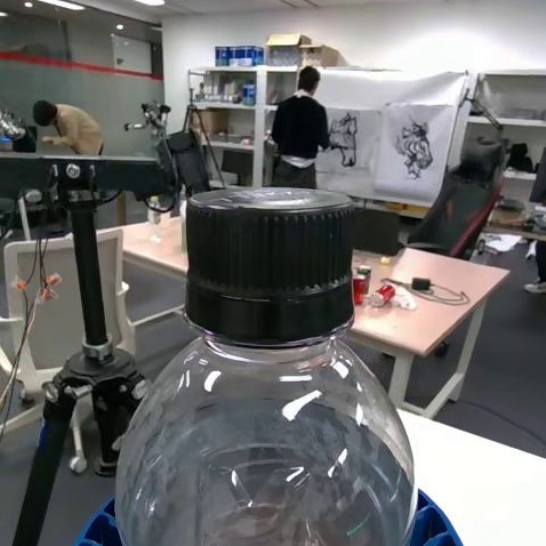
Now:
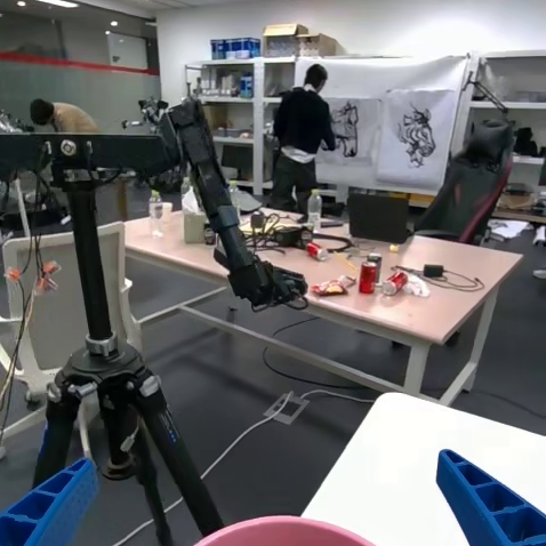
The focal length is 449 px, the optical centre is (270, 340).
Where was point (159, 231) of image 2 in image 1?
[157, 236]
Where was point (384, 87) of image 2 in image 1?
[383, 100]
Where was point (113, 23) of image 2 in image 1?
[119, 26]
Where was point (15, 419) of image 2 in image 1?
[9, 417]
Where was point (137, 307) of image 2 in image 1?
[133, 309]
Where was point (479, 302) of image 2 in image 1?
[463, 315]
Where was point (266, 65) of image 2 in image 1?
[269, 74]
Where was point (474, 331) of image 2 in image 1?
[462, 343]
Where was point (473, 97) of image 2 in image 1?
[471, 112]
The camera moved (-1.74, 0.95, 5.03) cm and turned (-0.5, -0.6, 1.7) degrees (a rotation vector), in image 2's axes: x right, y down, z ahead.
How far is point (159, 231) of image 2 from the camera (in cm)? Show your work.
Match in image 1: (157, 236)
Lens distortion: small
Without the rotation = (157, 236) rotated by (0.5, 0.6, -1.7) degrees = (159, 235)
Disparity in y = 235 - 231 = 4 px, too small to triangulate
Estimated depth ≈ 218.6 cm
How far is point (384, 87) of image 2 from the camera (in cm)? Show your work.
Match in image 1: (383, 100)
Lens distortion: small
Without the rotation = (383, 100) rotated by (0.5, 0.6, -1.7) degrees = (381, 91)
Disparity in y = 91 - 87 = 4 px, too small to triangulate
Estimated depth ≈ 531.7 cm
